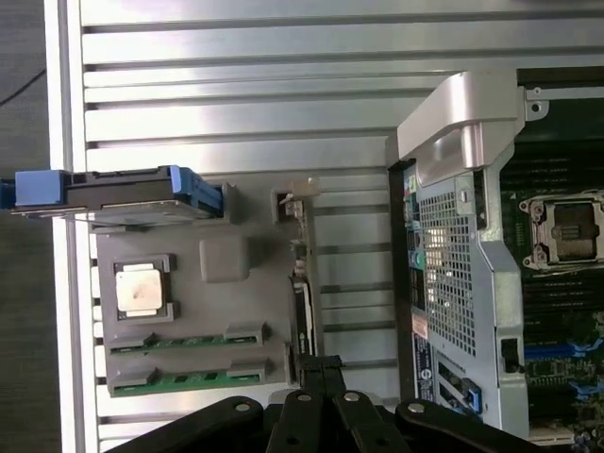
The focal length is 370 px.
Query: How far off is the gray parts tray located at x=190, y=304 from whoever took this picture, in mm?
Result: approximately 367 mm
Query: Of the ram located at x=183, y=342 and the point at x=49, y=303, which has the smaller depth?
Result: the ram located at x=183, y=342
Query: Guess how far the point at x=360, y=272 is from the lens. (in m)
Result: approximately 0.382 m
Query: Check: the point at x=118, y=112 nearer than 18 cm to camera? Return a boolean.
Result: false
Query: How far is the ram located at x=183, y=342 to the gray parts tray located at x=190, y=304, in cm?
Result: approximately 3.6 cm
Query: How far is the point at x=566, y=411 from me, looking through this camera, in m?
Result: approximately 0.364 m
